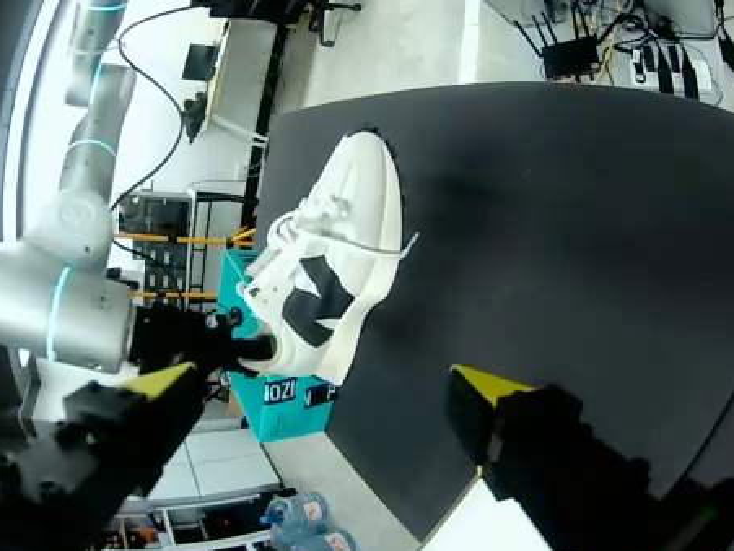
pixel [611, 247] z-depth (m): 0.283
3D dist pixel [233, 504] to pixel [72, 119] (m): 3.740
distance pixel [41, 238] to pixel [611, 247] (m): 0.579
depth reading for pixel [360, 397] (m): 0.614
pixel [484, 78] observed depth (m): 1.194
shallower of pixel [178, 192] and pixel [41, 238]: pixel [41, 238]
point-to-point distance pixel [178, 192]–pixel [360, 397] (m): 2.936
